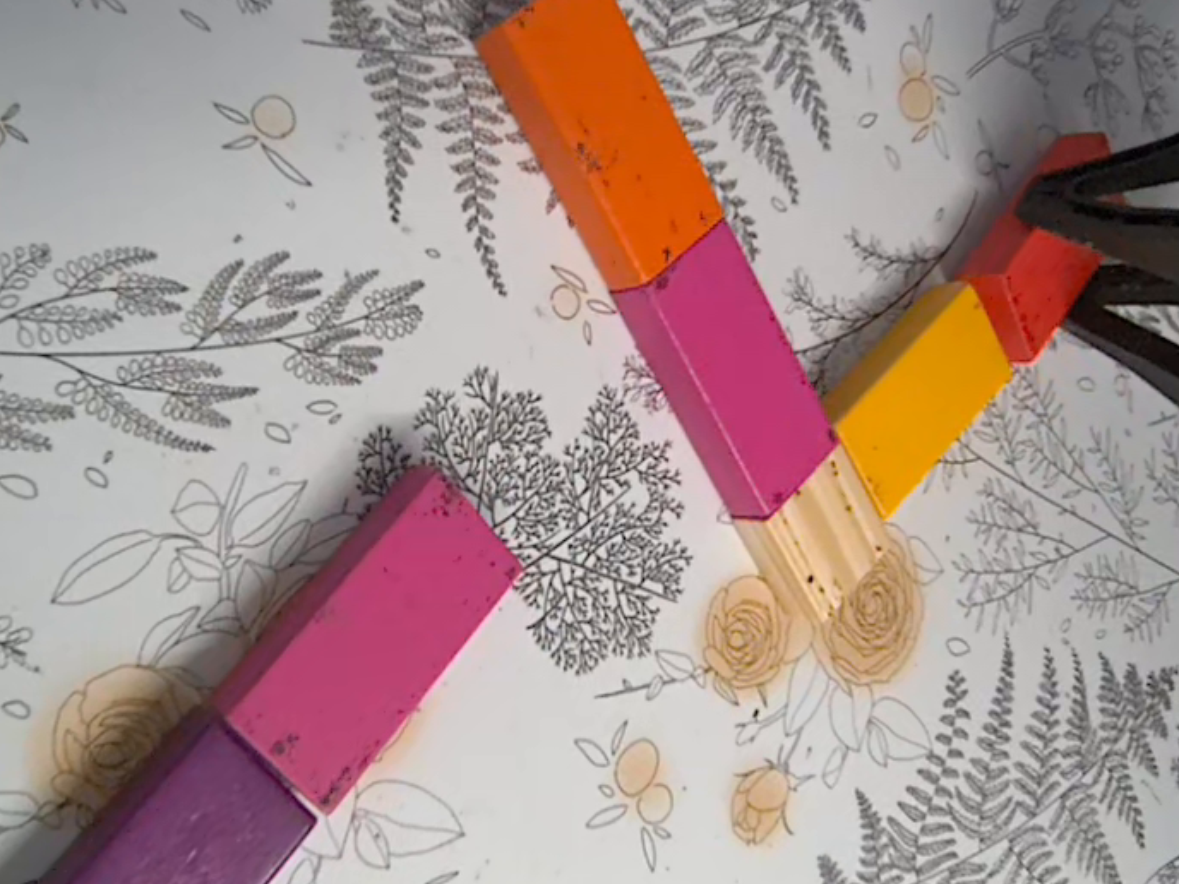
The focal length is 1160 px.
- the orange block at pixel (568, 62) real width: 31 millimetres
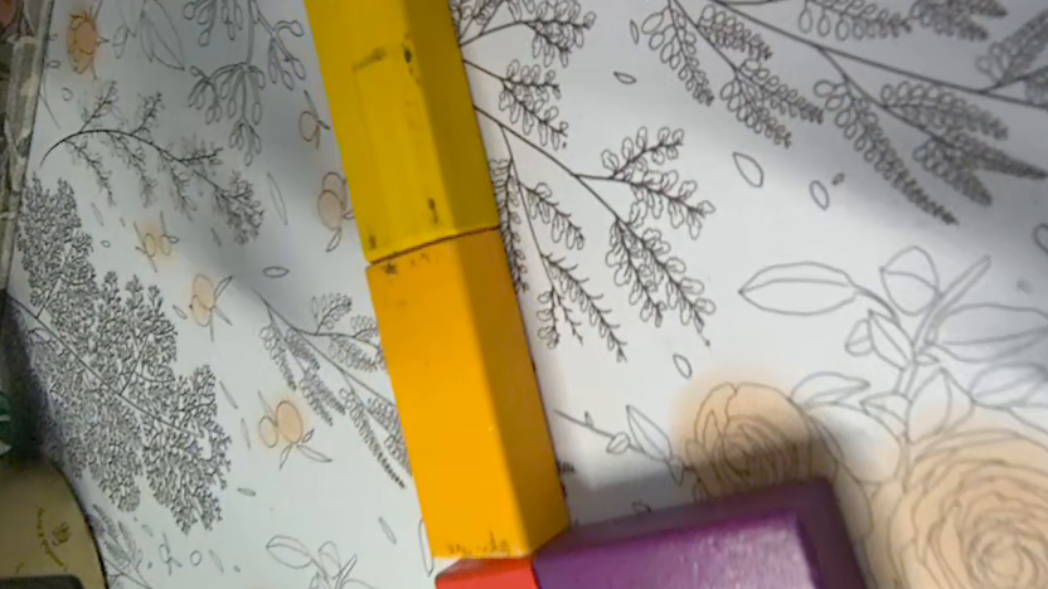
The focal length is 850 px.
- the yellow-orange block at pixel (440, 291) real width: 30 millimetres
